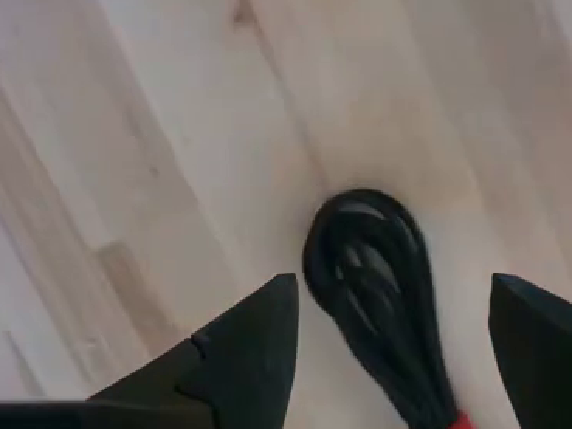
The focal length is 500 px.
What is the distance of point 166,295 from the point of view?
19.3 cm

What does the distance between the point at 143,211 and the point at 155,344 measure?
5.1 cm

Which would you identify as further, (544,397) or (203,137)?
(203,137)

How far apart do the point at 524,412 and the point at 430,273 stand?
0.285 feet

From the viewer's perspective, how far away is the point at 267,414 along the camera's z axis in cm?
8.3

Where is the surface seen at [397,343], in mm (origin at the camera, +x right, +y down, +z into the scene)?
(38, 43, 167)

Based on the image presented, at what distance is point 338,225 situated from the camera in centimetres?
16.9

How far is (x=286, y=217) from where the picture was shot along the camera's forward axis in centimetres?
18.0

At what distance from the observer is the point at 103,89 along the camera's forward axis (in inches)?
7.20

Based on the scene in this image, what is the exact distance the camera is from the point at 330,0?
0.163m

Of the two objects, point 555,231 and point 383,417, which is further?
point 383,417

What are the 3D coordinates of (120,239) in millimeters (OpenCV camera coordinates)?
(-59, 9, 192)

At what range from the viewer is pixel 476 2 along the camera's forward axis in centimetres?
15.5

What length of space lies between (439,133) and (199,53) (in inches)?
3.34

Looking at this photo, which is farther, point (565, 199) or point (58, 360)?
point (58, 360)

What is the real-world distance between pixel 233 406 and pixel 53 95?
0.507 ft

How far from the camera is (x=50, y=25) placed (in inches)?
7.16

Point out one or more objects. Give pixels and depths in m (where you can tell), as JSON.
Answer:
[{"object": "dark coiled cable", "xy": [371, 287]}, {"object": "wooden table", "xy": [95, 123], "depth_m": 0.186}]
